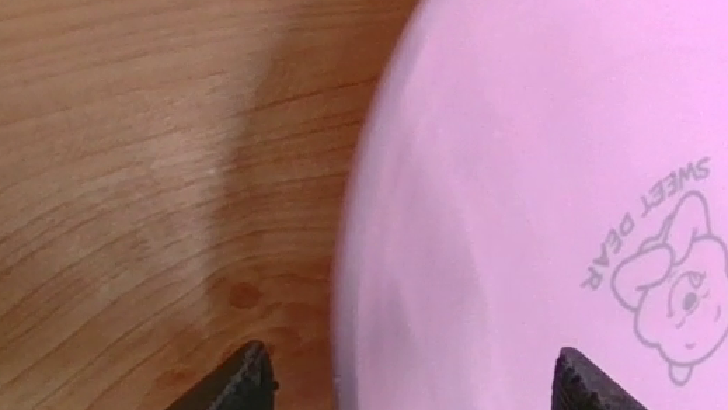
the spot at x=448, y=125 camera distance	17.3 centimetres
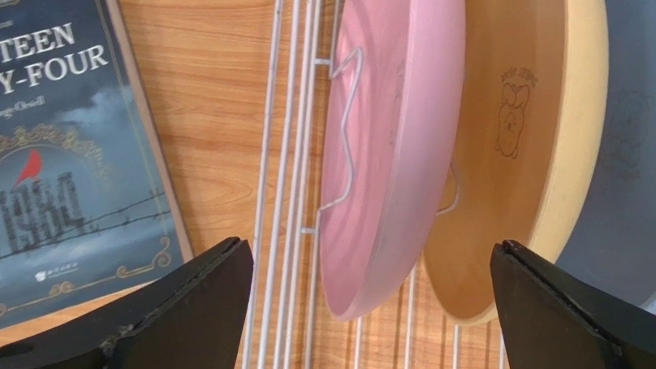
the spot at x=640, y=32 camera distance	24.2 centimetres
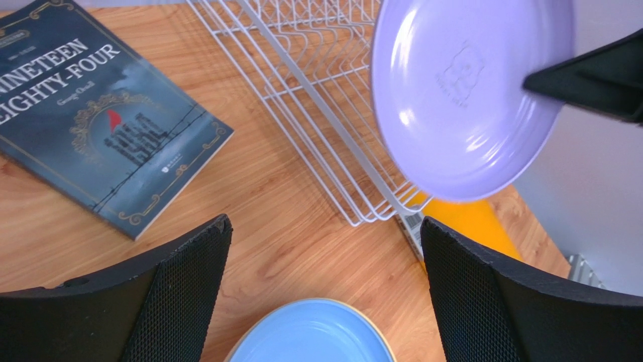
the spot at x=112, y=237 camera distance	27.8 centimetres
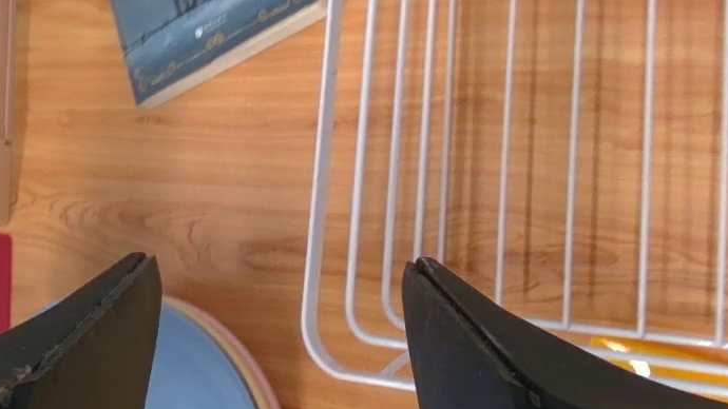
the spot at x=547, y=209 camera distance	35.2 centimetres
